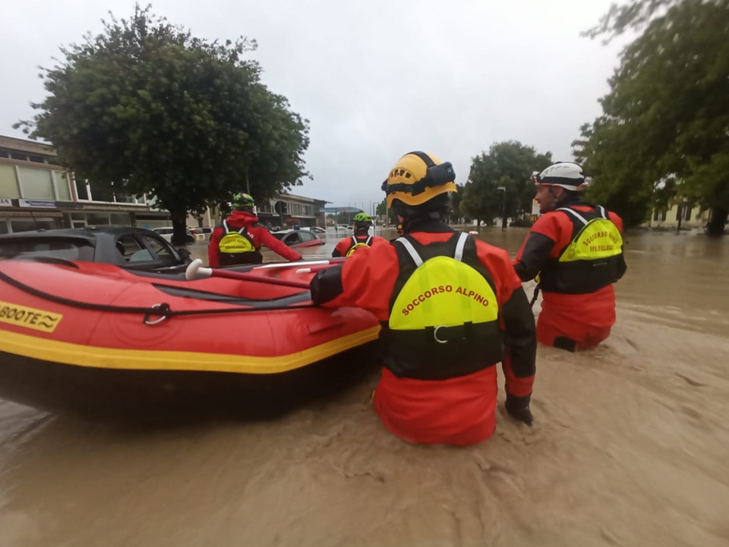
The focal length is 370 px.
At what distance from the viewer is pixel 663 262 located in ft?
33.7

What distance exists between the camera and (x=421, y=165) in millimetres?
1756

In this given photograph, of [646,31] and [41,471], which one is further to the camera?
[646,31]

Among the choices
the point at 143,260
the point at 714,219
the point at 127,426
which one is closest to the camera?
the point at 127,426

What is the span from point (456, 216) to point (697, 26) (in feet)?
169

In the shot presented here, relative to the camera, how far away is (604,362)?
293 centimetres

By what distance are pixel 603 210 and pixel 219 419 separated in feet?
10.3

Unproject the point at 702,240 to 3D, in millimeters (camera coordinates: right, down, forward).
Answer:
(16220, -1587, 17984)

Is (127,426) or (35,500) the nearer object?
(35,500)

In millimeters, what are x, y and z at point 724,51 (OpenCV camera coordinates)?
(8211, -5072, 8547)

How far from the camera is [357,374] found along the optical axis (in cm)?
251

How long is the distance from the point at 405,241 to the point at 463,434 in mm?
946

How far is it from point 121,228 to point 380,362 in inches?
121

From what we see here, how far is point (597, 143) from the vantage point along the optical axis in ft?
57.2

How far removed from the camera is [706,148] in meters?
10.5

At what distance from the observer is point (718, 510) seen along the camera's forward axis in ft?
4.85

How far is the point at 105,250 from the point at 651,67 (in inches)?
524

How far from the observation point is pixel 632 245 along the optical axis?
1670cm

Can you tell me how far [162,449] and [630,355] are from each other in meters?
3.51

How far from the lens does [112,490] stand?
173 cm

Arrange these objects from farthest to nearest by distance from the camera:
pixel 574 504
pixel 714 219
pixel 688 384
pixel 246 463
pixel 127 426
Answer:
pixel 714 219, pixel 688 384, pixel 127 426, pixel 246 463, pixel 574 504

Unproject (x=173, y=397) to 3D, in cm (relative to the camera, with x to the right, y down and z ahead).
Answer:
(-97, 63, 189)
